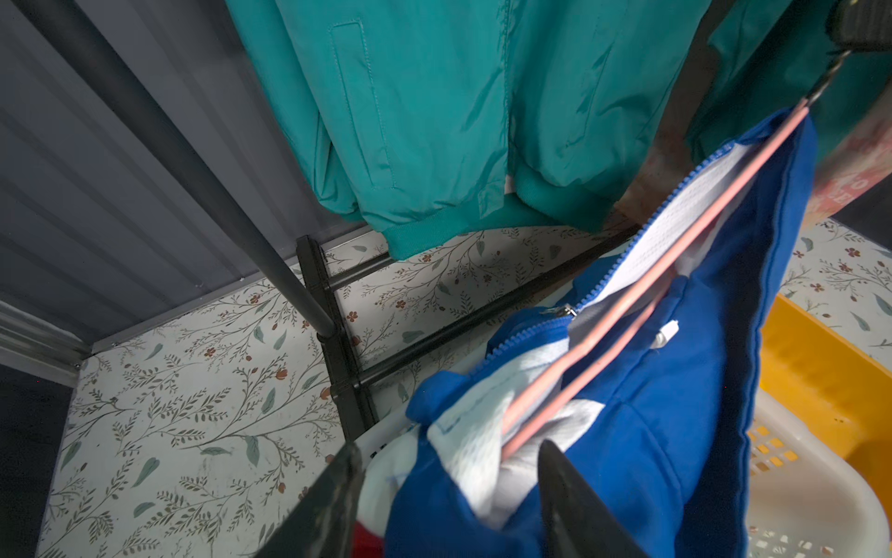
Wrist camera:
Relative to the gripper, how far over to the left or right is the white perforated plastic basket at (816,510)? Estimate: 0.276m to the right.
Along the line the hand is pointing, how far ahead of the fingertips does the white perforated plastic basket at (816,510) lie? Estimated 0.071m.
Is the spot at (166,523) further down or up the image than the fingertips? In the image, the spot at (166,523) appears further down.
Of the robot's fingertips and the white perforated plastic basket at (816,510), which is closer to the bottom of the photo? The white perforated plastic basket at (816,510) is nearer the bottom of the photo than the robot's fingertips.
